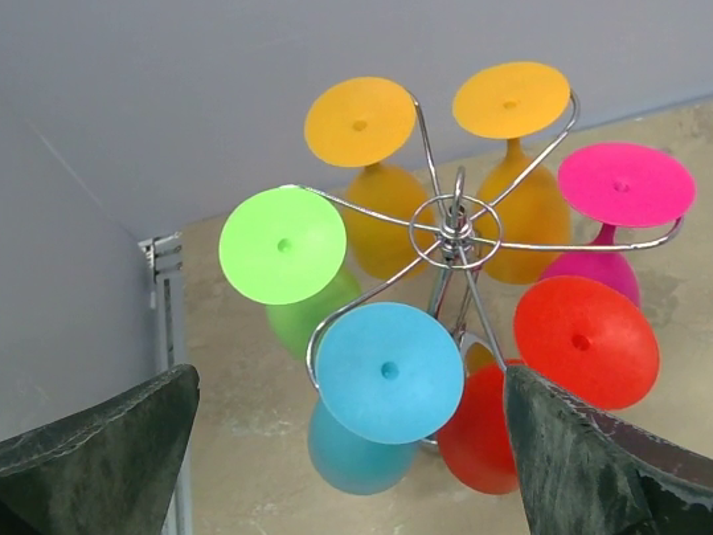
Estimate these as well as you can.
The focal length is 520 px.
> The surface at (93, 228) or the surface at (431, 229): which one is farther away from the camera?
The surface at (93, 228).
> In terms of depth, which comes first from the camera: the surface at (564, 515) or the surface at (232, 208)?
The surface at (564, 515).
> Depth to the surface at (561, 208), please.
39.1cm.
